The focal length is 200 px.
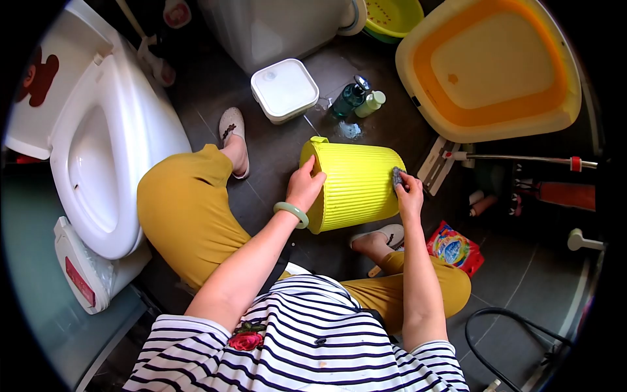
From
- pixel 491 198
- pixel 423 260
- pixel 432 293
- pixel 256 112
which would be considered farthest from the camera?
pixel 491 198

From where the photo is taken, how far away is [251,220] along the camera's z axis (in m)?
0.661

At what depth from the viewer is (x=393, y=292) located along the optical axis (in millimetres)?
401

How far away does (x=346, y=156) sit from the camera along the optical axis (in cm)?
47.2

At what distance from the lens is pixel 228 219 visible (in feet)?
1.005

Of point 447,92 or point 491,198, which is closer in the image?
point 447,92

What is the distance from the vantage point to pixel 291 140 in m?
0.674

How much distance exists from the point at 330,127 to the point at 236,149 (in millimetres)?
349

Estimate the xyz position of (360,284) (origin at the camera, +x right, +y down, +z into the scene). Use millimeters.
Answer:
(136, 222, 449)

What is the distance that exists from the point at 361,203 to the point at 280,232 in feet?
0.753

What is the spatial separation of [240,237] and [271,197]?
0.359 m

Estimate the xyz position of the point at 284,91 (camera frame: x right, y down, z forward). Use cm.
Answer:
(-6.0, -30.0, 52.7)

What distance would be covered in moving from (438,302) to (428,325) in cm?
5.5

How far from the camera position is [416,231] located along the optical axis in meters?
0.391

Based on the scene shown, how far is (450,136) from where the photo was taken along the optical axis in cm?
66.9

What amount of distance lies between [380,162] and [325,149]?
0.479 ft

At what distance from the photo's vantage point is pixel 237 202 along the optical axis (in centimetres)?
64.0

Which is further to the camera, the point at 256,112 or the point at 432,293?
the point at 256,112

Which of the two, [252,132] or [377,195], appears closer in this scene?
[377,195]

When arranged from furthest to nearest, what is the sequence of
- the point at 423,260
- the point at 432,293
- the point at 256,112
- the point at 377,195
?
the point at 256,112, the point at 377,195, the point at 423,260, the point at 432,293

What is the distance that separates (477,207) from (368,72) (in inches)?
34.63

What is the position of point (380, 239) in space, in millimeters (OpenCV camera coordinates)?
(258, 150, 639)

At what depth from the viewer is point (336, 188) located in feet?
1.478
